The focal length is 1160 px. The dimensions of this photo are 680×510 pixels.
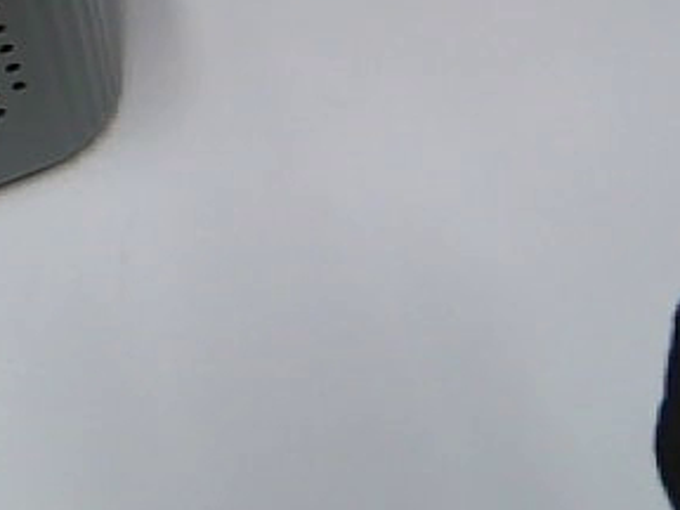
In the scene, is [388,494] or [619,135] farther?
[619,135]

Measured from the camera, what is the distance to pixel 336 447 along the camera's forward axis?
0.38m

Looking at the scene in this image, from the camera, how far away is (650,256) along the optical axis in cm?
41.5

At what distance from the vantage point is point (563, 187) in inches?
16.95

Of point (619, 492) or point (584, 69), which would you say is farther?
point (584, 69)

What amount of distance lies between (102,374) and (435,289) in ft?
0.38

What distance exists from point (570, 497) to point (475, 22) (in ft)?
0.63

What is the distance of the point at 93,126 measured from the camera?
17.12 inches

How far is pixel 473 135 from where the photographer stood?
1.455 ft

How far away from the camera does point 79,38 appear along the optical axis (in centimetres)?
38.7

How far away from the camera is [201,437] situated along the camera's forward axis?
38.3 centimetres

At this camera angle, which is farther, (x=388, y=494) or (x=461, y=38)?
(x=461, y=38)

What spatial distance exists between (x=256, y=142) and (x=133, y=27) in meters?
0.08

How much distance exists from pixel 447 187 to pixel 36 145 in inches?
5.94

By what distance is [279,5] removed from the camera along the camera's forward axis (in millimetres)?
481

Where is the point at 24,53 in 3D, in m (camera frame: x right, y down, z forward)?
(-0.104, -0.066, 0.375)

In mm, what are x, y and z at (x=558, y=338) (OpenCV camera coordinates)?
(69, 26, 399)

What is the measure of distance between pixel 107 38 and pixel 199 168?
2.39 inches

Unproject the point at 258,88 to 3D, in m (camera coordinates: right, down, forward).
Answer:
(-0.032, -0.065, 0.459)

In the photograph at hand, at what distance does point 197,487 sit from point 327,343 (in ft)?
0.21

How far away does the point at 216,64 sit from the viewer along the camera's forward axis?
1.524 ft
